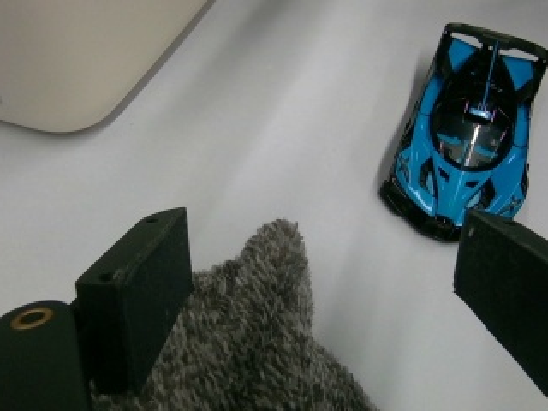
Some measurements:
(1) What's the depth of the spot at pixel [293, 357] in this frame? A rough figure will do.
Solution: 5 inches
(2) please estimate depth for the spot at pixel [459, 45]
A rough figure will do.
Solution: 9 inches
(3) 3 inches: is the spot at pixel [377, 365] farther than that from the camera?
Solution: yes
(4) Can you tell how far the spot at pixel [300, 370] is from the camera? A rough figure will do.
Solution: 4 inches
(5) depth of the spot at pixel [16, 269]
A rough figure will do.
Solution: 7 inches
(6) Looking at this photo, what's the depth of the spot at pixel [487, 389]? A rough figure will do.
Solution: 6 inches
